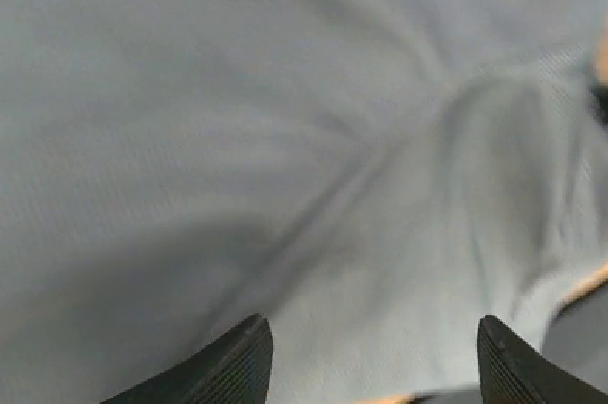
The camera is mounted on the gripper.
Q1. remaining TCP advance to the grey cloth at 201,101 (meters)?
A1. The grey cloth at 201,101: 0.034 meters.

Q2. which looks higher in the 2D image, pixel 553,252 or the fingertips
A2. Pixel 553,252 is higher in the 2D image.

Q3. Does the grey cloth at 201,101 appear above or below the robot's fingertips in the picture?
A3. The grey cloth at 201,101 appears above the robot's fingertips in the picture.

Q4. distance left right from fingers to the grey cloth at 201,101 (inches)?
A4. I'd say 1.5 inches left.

